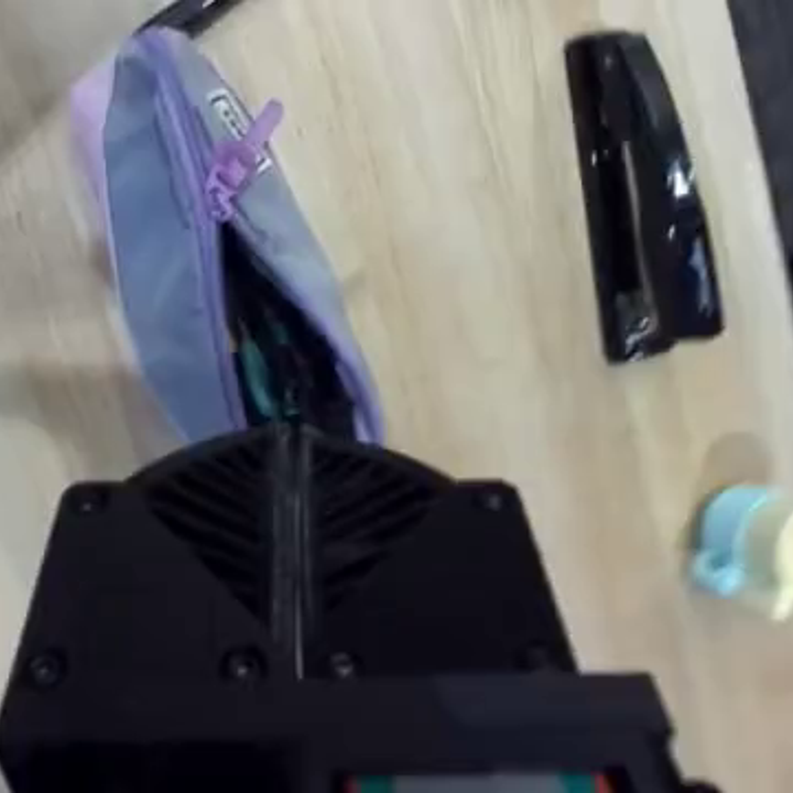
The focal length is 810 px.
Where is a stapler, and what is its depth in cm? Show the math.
Location: (653, 252)
Endpoints: (586, 201), (695, 186)
Size in the image = sqrt((695 - 586)**2 + (201 - 186)**2) = 110 px
Physical size ~ 6.0 cm
Depth = focal length * physical size / size in the image = 810 * 6.0 / 110 = 44.2 cm
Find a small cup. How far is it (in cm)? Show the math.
Location: (785, 549)
Endpoints: (770, 615), (789, 497)
Size in the image = sqrt((789 - 770)**2 + (615 - 497)**2) = 120 px
Physical size ~ 6.6 cm
Depth = focal length * physical size / size in the image = 810 * 6.6 / 120 = 44.5 cm
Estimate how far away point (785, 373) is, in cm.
51.3
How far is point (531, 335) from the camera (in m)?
0.462
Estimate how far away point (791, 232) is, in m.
1.539
